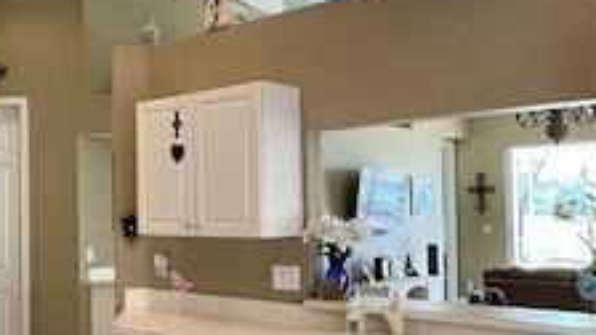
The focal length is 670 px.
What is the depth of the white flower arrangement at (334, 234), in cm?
320.1
